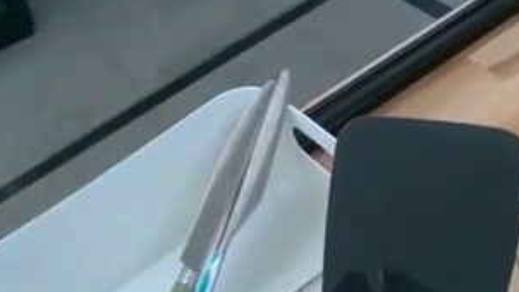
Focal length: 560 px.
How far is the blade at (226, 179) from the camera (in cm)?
31.7
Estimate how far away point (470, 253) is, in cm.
20.9
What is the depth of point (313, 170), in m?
0.33
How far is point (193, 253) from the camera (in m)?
0.30
